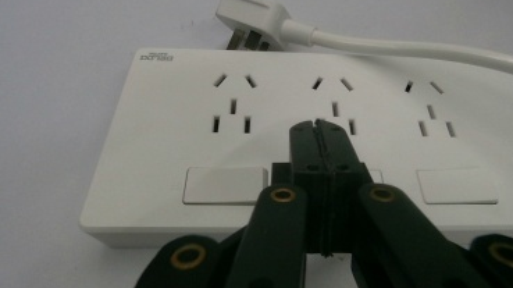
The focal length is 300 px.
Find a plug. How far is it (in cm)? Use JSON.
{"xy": [252, 14], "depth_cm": 14.8}
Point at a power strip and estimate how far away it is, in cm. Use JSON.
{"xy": [462, 131], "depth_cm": 13.1}
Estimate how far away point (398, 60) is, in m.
0.151
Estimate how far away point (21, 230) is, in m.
0.119
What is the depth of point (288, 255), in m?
0.055
